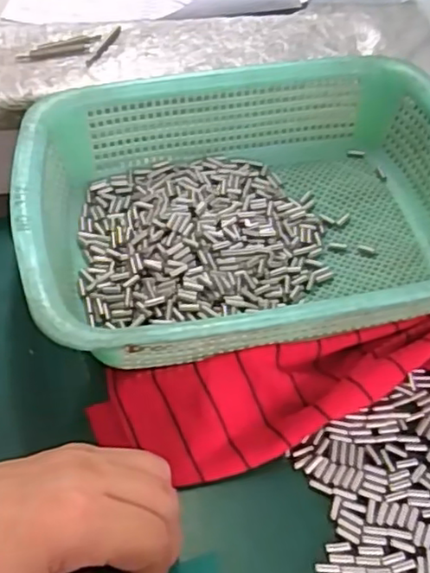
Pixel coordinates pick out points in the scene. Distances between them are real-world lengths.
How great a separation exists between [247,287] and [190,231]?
55 mm

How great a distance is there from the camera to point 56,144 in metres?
0.439

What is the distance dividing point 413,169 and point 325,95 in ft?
0.288

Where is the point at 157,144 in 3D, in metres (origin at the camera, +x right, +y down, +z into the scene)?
(-0.044, -0.109, 0.485)

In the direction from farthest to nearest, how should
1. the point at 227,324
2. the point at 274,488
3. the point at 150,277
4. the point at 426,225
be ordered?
1. the point at 426,225
2. the point at 150,277
3. the point at 274,488
4. the point at 227,324

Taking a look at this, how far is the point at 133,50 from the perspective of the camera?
21.19 inches

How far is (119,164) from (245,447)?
23.9cm

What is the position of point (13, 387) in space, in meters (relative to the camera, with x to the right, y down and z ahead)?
(-0.121, 0.060, 0.387)

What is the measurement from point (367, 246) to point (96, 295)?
0.632ft

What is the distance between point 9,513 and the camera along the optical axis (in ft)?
0.907

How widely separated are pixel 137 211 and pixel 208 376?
14.0cm

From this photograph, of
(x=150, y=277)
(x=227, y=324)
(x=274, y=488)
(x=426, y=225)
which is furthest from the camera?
(x=426, y=225)

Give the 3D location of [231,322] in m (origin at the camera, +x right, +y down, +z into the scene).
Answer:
(0.008, 0.019, 0.330)

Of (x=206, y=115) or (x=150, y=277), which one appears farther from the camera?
(x=206, y=115)

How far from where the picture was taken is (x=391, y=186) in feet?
1.607

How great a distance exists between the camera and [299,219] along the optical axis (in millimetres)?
472

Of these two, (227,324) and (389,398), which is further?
(389,398)

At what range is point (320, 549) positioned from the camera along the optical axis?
0.343 meters

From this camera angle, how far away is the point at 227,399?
0.373m

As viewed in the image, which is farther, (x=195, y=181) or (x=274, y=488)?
(x=195, y=181)

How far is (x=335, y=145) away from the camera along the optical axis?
51.3 centimetres

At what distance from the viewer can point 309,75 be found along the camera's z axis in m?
0.475

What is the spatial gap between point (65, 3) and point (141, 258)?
369mm
